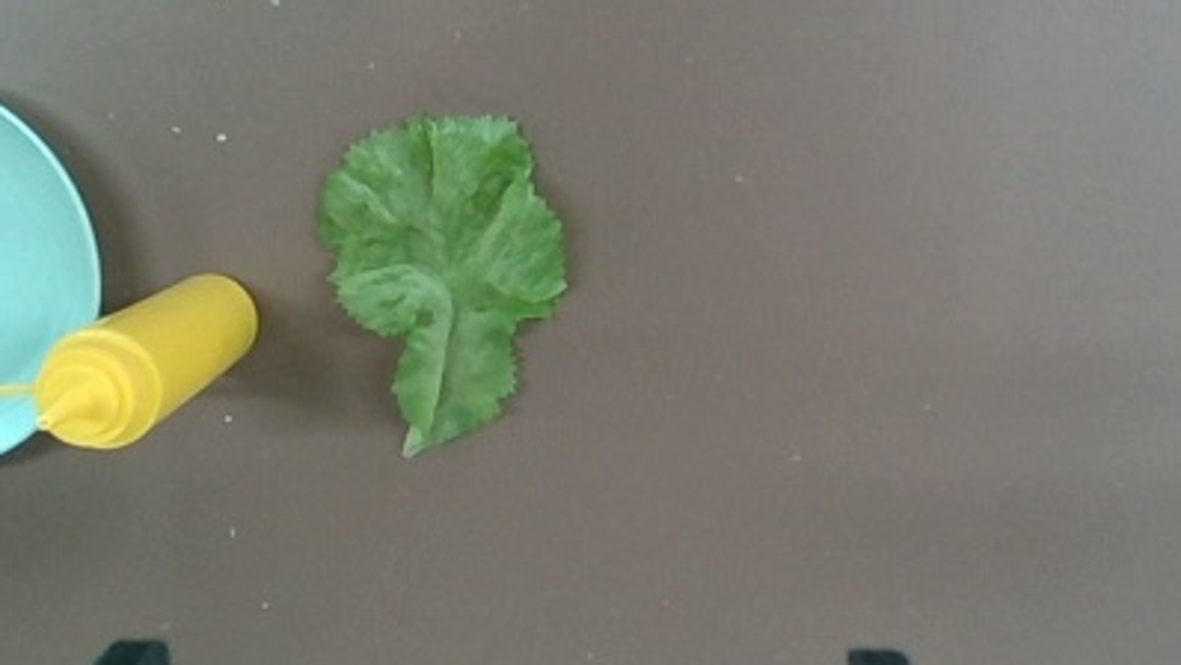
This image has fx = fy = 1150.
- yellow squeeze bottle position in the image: column 149, row 363
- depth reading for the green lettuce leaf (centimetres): 55.9
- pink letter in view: False.
